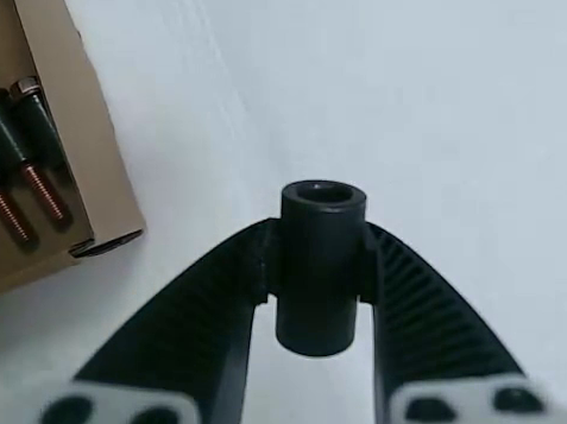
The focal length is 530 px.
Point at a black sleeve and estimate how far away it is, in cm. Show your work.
Position in the image: (320, 208)
Edge pixels: (322, 356), (331, 180)
Apparent size = √((331 - 322)² + (356 - 180)²) = 176 px
Physical size ≈ 4.4 cm
Distance from the camera = focal length · physical size / apparent size = 530 · 4.4 / 176 = 13.2 cm
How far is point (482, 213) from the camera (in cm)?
24.8
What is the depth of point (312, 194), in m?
0.14
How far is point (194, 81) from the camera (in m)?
0.25
